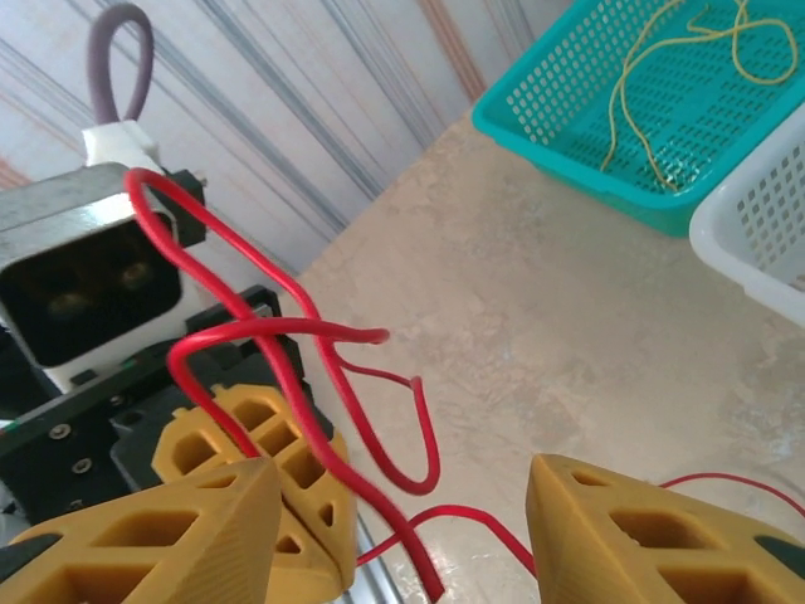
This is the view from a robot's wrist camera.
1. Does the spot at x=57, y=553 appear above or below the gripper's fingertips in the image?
below
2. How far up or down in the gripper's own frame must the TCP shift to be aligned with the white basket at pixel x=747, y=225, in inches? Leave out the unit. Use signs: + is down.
1.6
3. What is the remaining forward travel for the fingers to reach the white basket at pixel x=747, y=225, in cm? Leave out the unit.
27.5
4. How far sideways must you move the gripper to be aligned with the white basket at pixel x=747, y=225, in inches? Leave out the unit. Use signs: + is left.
-9.7
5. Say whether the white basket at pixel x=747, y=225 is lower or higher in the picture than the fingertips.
higher
